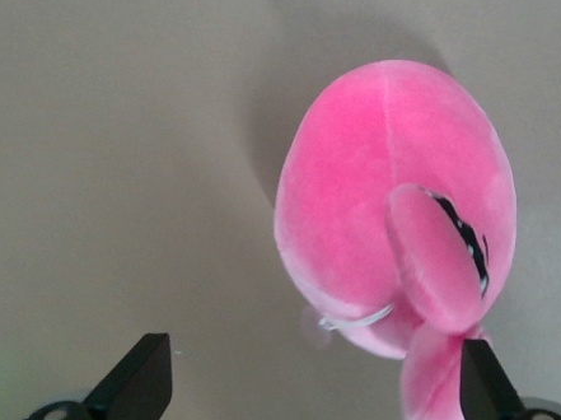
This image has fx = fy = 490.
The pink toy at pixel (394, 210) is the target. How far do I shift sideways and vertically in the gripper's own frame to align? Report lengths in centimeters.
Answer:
The sideways and vertical offset from the gripper's axis to the pink toy at pixel (394, 210) is 2.9 centimeters to the right and 4.8 centimeters up.
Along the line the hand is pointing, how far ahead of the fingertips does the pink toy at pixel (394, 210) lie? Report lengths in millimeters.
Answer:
Moving straight along its axis, the tool tip reaches the level of the pink toy at pixel (394, 210) after 38 millimeters.
